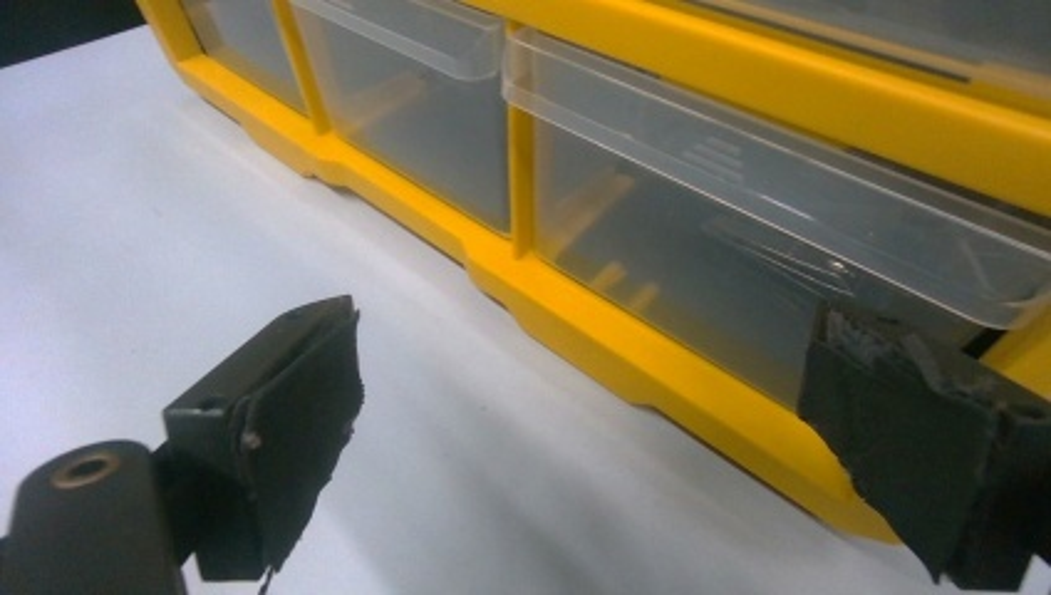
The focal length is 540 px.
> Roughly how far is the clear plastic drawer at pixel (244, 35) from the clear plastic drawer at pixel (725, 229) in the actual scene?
238 mm
